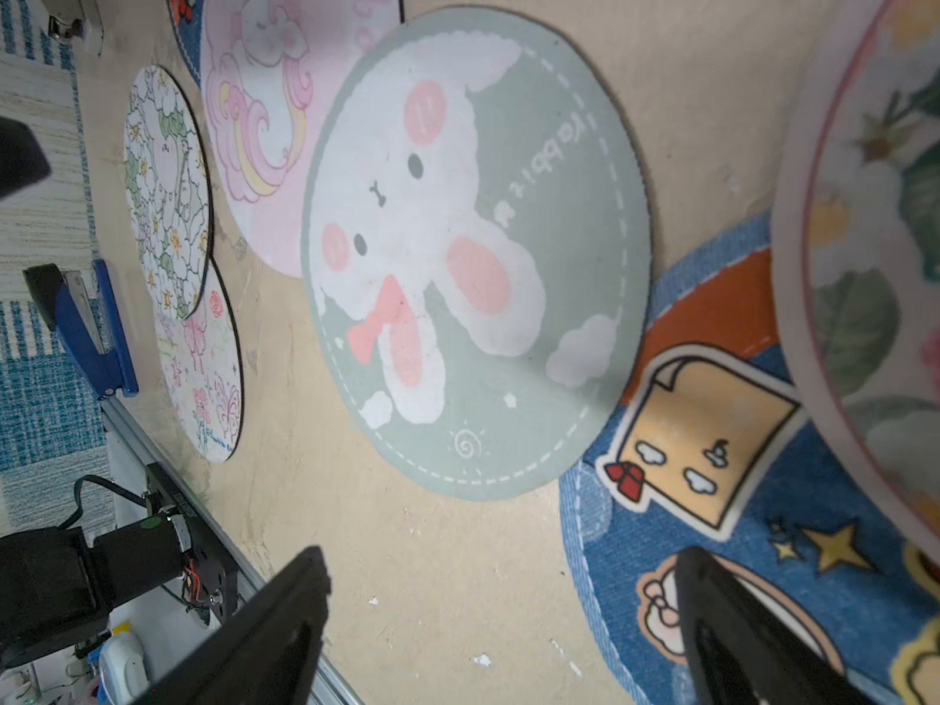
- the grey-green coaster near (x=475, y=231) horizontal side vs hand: Left
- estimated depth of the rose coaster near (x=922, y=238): 0.084 meters
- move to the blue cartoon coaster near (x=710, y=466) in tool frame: 0.060 meters to the right, 0.008 meters up, 0.027 meters forward
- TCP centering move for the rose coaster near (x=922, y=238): 0.089 meters to the right, 0.070 meters up
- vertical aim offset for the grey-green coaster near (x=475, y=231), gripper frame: 0.058 meters up
